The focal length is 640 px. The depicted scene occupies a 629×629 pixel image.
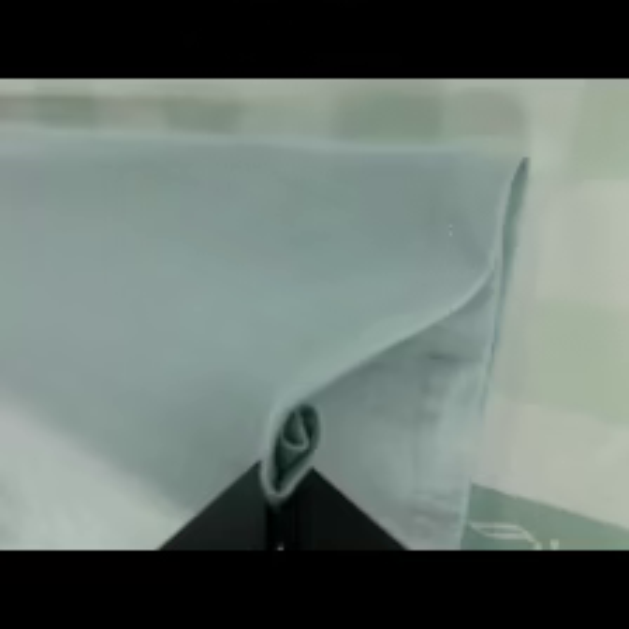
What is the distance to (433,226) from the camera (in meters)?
0.223

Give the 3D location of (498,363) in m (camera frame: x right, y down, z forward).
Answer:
(0.081, 0.005, 0.231)

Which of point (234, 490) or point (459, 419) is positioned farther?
point (459, 419)

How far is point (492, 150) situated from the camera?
0.204 m

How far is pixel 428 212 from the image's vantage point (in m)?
0.223

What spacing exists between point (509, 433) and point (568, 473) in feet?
0.078

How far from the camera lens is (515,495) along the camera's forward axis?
24.8 centimetres

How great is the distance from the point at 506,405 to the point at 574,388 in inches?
0.97

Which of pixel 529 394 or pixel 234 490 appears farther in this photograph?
pixel 529 394

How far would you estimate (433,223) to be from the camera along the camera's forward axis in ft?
0.732

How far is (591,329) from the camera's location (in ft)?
0.684

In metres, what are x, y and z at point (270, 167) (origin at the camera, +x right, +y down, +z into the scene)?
(-0.001, -0.069, 0.244)

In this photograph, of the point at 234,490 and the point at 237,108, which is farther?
the point at 237,108

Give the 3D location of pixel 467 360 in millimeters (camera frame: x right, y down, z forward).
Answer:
(71, 4, 236)

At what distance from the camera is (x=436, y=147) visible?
0.213 m

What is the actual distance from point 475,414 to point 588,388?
0.041 metres

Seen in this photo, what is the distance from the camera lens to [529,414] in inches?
9.12

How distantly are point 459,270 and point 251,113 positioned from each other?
0.098 metres

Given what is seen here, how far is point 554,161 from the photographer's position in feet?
0.641

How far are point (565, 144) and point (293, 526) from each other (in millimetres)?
137

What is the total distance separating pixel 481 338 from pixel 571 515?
2.95 inches
